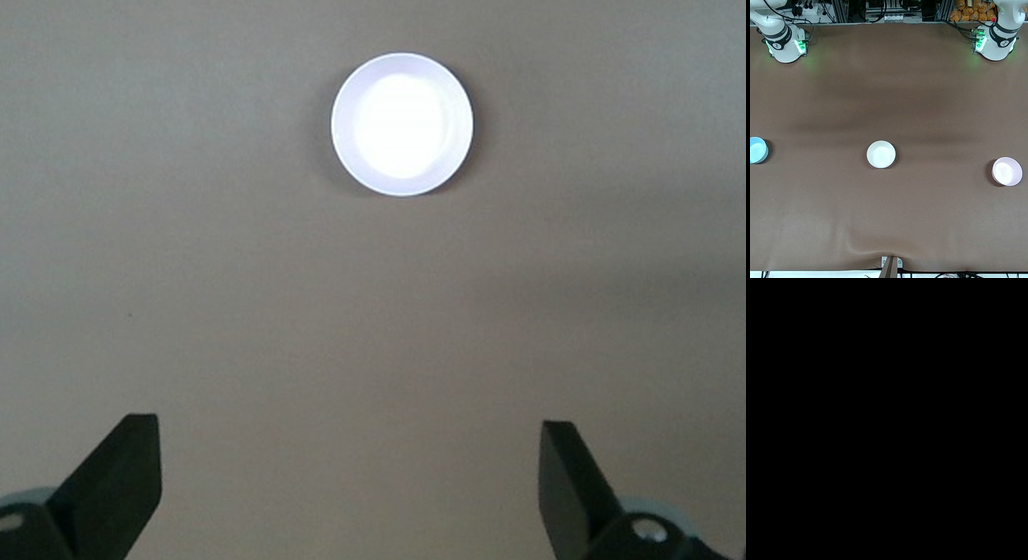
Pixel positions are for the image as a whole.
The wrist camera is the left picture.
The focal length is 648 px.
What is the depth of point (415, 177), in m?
0.579
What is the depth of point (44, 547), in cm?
9.8
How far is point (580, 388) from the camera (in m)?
0.602
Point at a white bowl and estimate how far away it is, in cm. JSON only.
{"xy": [403, 124], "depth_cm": 58.2}
